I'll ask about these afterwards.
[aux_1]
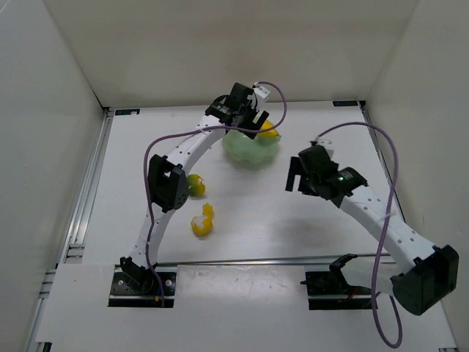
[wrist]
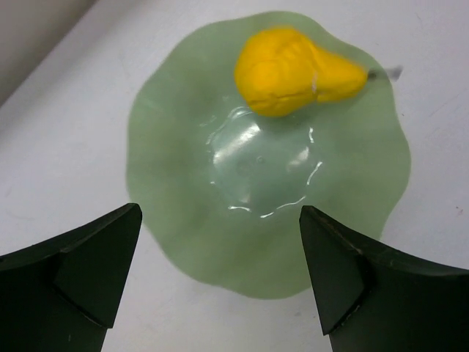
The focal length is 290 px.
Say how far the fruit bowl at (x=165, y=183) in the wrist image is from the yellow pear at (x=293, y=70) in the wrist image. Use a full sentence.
As the crow flies, the fruit bowl at (x=165, y=183) in the wrist image to the yellow pear at (x=293, y=70) in the wrist image is 5.7 inches.
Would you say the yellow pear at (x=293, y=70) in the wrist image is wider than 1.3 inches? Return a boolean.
True
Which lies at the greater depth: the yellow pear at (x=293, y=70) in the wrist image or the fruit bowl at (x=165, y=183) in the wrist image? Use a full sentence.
Seen from the camera, of the yellow pear at (x=293, y=70) in the wrist image and the fruit bowl at (x=165, y=183) in the wrist image the further one is the fruit bowl.
